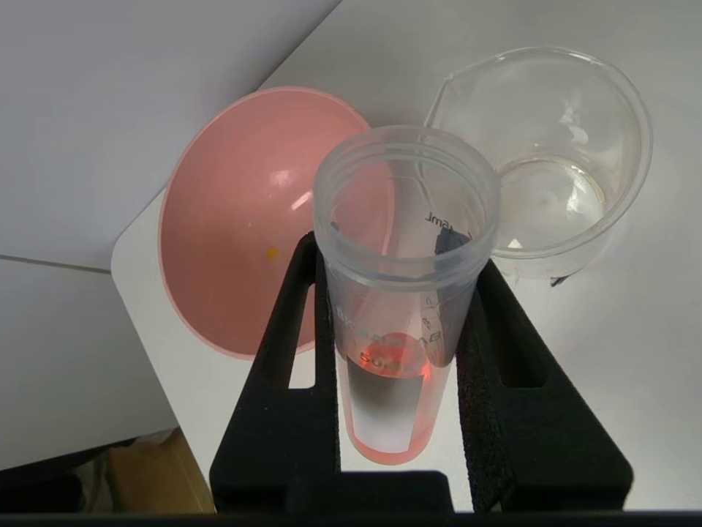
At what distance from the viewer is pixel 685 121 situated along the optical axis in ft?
0.797

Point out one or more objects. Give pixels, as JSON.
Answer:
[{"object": "beaker", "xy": [544, 154]}]

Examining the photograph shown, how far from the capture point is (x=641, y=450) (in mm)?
234

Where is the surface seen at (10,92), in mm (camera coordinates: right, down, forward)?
(-191, -96, 260)

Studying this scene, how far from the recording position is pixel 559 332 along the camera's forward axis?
25.6 centimetres

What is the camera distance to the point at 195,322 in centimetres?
26.7

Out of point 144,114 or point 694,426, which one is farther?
point 144,114

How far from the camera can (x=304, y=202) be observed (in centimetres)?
31.9

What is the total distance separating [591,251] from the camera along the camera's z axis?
0.253m

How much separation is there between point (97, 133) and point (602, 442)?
0.339 metres

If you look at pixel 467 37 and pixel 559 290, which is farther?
pixel 467 37

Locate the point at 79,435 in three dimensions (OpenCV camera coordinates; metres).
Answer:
(-0.395, 0.250, 0.682)

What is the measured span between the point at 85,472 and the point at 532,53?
1563 mm

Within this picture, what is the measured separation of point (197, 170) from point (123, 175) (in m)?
0.099

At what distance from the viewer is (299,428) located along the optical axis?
0.072 m

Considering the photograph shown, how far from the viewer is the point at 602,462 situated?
0.065 meters

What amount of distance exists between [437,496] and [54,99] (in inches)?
12.36
